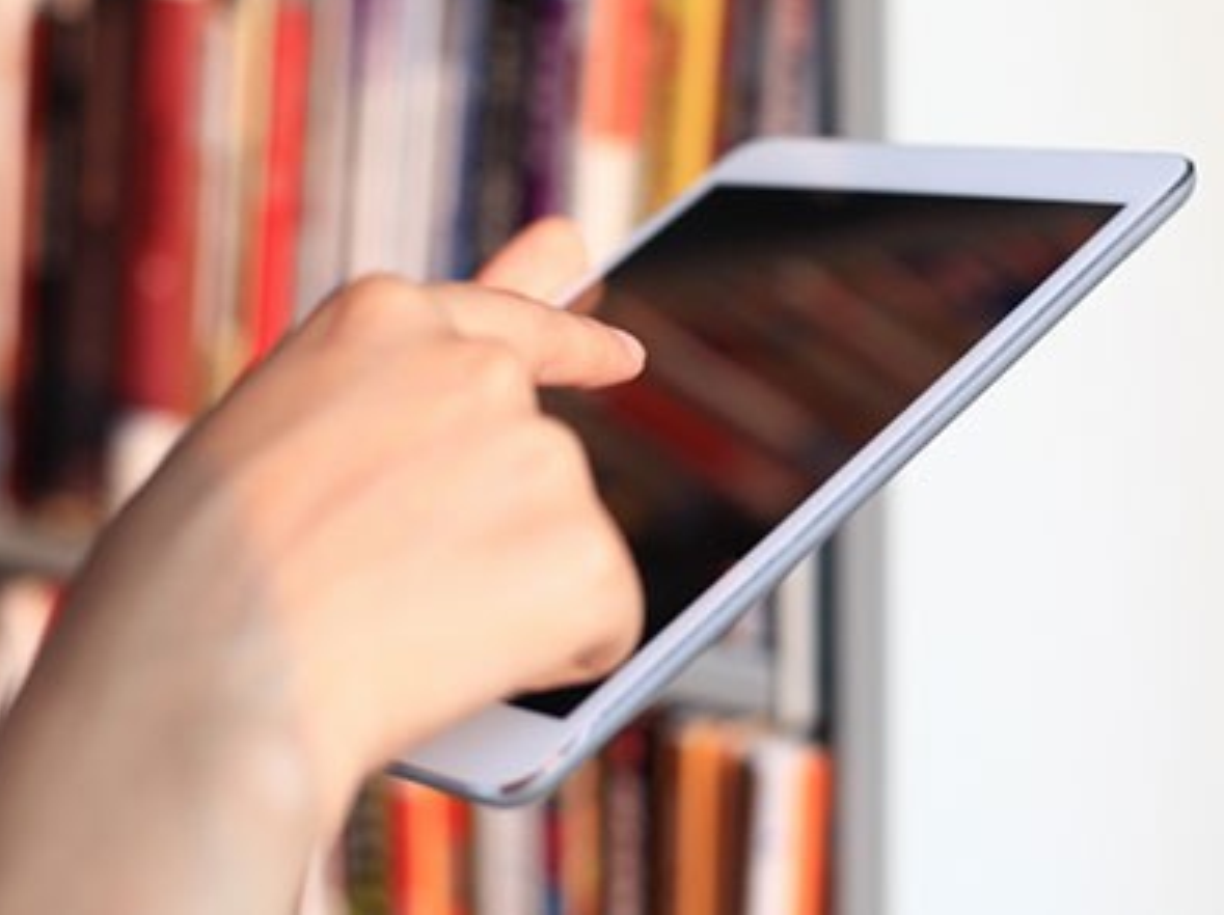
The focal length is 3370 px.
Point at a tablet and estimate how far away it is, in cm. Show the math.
Location: (798, 378)
Edges: (418, 776), (1016, 154)
Span in the image = √((1016 − 418)² + (776 − 154)²) = 863 px
Actual span ≈ 19.4 cm
Distance from the camera = focal length × actual span ÷ span in the image = 3370 × 19.4 ÷ 863 = 75.8 cm
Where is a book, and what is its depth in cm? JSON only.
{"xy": [163, 210], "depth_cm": 122.3}
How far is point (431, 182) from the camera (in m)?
1.124
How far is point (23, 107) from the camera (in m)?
1.280
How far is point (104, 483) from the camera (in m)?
1.265
